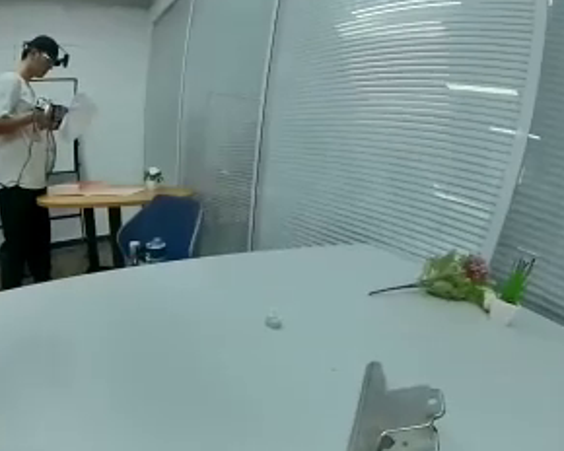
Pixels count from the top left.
The depth at point (67, 329) is 12.2 inches.
From the lens, point (347, 218) is about 41.8 inches away.
The z-distance from the camera to point (524, 422) is 8.2 inches.
The camera is separated from point (356, 350) by 12.9 inches.
Judging by eye, point (222, 172) is 68.9 inches from the camera.
Between point (170, 210) and point (502, 253), the object deeper in the scene is point (170, 210).
The Euclidean distance from point (170, 210) to point (356, 350) measures 37.3 inches.
